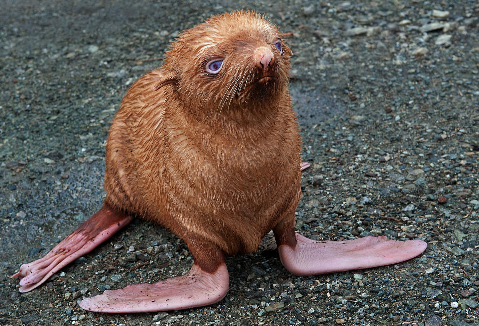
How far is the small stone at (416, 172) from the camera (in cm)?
463.3
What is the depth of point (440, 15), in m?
6.945
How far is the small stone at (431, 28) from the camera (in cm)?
672.7
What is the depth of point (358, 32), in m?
6.840
